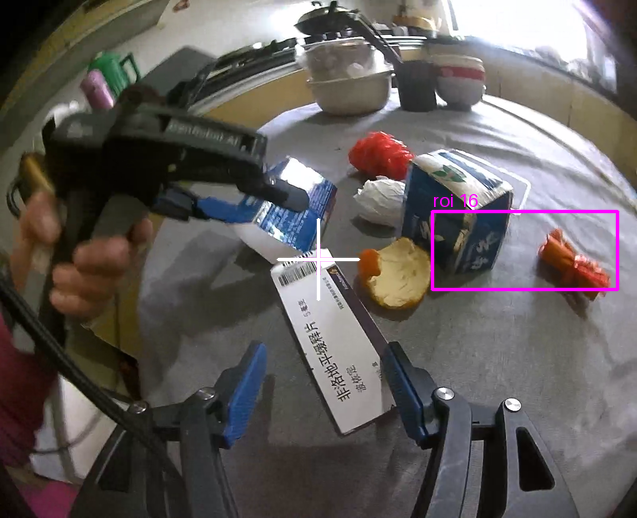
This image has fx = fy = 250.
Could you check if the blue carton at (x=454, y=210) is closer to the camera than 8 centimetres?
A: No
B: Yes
A: No
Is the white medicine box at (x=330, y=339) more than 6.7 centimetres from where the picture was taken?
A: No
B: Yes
B: Yes
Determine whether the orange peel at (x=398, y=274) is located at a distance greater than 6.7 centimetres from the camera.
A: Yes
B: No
A: Yes
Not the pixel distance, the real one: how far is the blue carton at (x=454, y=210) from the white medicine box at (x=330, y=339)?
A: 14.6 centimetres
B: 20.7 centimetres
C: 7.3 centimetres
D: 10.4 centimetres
D: 10.4 centimetres
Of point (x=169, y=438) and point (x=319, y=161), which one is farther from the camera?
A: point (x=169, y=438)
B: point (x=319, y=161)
B: point (x=319, y=161)
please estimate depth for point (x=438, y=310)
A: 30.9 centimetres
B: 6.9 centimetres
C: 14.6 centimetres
C: 14.6 centimetres
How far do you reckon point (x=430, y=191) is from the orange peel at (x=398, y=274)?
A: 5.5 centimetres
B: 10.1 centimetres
A: 5.5 centimetres
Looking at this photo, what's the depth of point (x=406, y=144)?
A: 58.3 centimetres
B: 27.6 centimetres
B: 27.6 centimetres
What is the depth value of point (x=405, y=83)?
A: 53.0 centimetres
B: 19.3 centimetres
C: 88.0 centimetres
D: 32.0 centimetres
D: 32.0 centimetres
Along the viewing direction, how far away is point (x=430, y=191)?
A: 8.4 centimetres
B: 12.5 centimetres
B: 12.5 centimetres
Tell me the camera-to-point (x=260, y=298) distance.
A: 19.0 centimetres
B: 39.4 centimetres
A: 19.0 centimetres
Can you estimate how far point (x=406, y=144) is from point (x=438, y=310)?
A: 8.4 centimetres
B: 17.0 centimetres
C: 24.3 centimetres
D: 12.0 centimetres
C: 24.3 centimetres
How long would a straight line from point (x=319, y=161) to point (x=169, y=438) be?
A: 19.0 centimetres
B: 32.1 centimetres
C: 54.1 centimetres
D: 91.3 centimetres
B: 32.1 centimetres
